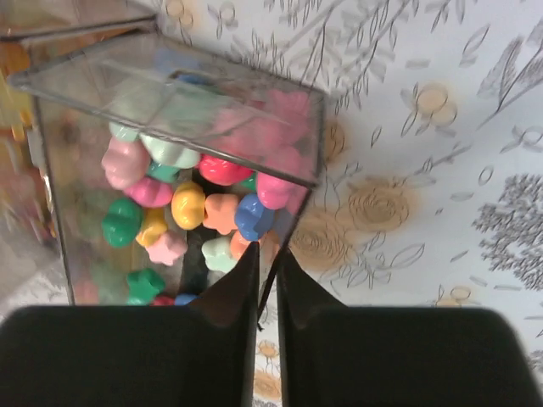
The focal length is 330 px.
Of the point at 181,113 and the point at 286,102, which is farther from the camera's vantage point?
the point at 286,102

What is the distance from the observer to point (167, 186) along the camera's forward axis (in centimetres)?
15.5

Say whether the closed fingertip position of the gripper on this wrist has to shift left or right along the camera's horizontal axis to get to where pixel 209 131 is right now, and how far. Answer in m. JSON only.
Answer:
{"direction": "left", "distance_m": 0.017}

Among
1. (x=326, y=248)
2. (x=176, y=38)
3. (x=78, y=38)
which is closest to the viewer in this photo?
(x=78, y=38)

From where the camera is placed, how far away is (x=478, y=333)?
0.032 m

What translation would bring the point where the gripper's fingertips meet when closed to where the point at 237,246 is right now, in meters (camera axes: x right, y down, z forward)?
(-0.016, 0.001, 0.022)

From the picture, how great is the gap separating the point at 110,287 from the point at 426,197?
17.0cm

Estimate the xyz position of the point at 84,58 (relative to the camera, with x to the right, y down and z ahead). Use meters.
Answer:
(-0.064, -0.051, 0.112)

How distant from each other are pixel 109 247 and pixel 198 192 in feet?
0.186

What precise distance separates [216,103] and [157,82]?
0.85 inches

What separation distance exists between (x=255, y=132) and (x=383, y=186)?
0.230ft

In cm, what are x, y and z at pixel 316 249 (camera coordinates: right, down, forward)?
(2.4, 2.3, 18.1)

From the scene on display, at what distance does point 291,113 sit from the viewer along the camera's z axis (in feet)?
0.395

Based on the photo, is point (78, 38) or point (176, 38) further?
point (176, 38)

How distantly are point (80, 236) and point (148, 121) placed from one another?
78 millimetres

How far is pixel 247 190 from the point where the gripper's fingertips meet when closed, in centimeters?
3.1

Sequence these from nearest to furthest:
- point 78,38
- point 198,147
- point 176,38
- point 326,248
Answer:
point 198,147 < point 78,38 < point 176,38 < point 326,248

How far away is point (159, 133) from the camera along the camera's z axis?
0.095m

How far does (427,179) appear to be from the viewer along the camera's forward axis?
13.9 cm

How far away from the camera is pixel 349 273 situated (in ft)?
0.596

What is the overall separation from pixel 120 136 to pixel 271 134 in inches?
2.43

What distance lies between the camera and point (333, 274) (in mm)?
186

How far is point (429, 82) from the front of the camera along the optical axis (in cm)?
12.0

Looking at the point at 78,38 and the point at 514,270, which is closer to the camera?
the point at 78,38

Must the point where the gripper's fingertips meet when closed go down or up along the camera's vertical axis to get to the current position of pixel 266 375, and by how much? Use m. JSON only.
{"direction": "down", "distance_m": 0.118}

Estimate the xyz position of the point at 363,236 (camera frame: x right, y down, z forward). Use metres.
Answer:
(0.045, 0.014, 0.165)

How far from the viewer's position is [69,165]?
12.7cm
